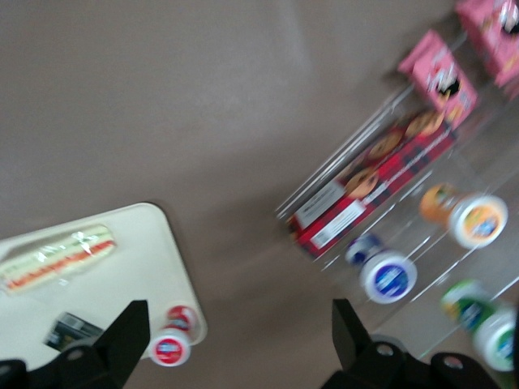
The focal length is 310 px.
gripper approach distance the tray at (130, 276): 14 inches.
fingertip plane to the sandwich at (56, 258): 11 inches.
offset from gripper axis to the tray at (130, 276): Left 8 inches / down 5 inches.
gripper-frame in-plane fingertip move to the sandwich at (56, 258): Left 11 inches / down 3 inches.
